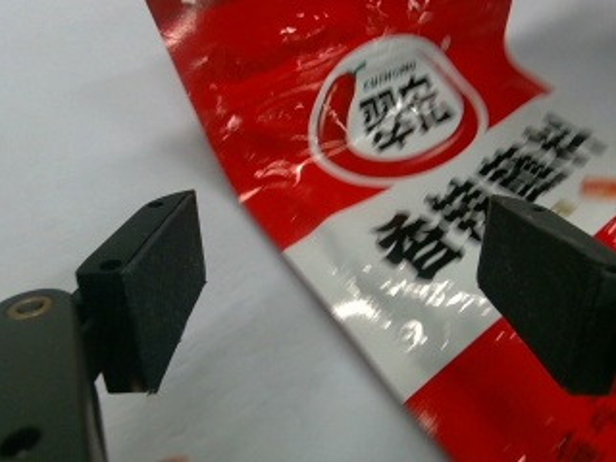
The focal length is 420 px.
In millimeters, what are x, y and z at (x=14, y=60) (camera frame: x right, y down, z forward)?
(-125, -73, 179)

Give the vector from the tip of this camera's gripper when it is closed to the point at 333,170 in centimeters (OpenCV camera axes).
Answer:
(0.3, -1.8, 4.7)

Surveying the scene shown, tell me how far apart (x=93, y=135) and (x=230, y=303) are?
0.290ft

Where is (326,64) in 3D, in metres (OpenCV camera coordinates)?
(0.008, -0.070, 0.175)

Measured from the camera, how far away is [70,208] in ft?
0.470

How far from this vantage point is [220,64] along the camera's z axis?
0.164m

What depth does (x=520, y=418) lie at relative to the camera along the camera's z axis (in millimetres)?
107

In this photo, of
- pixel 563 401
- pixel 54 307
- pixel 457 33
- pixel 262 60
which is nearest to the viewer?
pixel 54 307

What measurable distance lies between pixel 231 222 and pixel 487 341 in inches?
3.52

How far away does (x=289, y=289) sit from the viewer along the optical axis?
0.442 feet

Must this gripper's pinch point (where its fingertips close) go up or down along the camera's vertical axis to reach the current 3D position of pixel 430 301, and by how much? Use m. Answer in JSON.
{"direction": "down", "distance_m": 0.026}

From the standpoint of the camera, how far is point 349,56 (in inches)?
7.03

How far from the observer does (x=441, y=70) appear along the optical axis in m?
0.190

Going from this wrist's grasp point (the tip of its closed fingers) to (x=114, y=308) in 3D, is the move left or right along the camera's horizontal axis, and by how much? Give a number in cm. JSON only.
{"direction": "left", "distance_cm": 3.9}

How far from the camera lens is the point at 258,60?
168 millimetres

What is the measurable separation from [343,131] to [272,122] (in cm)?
2.8

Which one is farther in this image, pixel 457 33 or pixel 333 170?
pixel 457 33

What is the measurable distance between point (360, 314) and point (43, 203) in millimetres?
113

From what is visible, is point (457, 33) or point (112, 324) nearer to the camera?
point (112, 324)

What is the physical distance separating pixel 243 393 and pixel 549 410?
8.1 centimetres

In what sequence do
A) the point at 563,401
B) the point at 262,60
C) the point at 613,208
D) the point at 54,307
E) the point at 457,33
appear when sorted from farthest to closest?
the point at 457,33, the point at 262,60, the point at 613,208, the point at 563,401, the point at 54,307

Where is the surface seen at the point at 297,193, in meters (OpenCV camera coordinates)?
(-0.004, -0.013, 0.148)

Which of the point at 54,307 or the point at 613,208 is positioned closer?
the point at 54,307

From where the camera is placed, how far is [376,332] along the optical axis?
12.5 cm

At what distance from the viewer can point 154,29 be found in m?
0.198

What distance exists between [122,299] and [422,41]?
7.01 inches

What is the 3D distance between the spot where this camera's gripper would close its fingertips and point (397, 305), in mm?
38
